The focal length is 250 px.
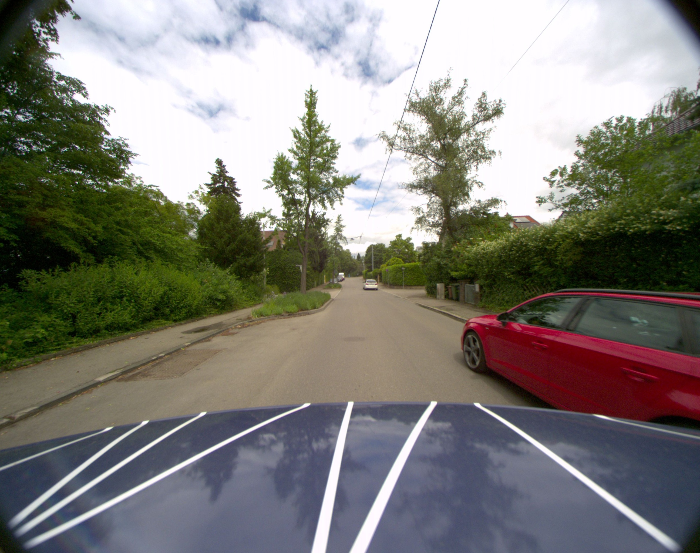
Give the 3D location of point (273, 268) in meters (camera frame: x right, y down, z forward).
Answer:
(-10.12, -1.41, 31.97)

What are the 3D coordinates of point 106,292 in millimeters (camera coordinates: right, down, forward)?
(-6462, 340, 6488)

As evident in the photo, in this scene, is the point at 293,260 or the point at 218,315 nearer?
the point at 218,315

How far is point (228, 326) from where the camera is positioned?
8.79 metres

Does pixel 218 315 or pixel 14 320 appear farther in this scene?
pixel 218 315

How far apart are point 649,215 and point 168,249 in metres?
15.4

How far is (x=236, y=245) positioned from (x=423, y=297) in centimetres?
1302

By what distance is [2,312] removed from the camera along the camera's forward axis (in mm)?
5555

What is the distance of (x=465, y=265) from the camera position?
1391 centimetres

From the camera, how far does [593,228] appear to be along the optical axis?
18.1 feet

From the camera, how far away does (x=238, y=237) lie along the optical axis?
15068mm

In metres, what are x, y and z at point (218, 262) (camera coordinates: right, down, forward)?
(-8.90, -1.13, 16.43)

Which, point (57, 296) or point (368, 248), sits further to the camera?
point (368, 248)

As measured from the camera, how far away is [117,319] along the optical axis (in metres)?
6.40

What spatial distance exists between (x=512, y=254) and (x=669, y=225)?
4.61 meters

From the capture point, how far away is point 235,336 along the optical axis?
7.49 m

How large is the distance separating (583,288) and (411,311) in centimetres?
610

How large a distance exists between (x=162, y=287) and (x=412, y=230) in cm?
1711

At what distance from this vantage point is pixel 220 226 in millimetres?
16001

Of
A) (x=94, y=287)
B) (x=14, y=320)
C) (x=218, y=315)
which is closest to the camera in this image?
(x=14, y=320)

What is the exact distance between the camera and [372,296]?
20517 mm

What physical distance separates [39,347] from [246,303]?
375 inches

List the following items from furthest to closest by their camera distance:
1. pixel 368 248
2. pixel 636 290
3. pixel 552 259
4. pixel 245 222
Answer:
pixel 368 248
pixel 245 222
pixel 552 259
pixel 636 290
